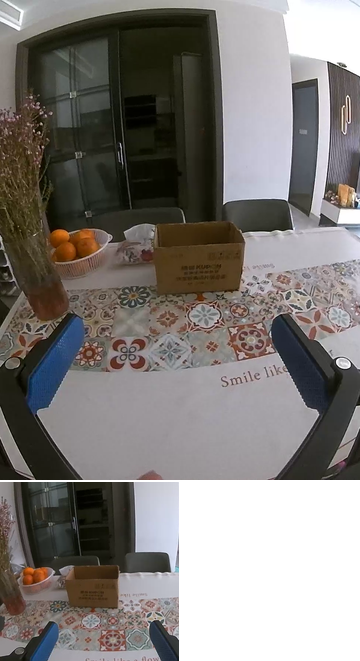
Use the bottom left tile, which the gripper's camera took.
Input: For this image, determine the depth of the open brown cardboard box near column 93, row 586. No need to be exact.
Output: 58 cm.
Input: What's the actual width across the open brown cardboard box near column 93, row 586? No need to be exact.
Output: Approximately 24 cm.
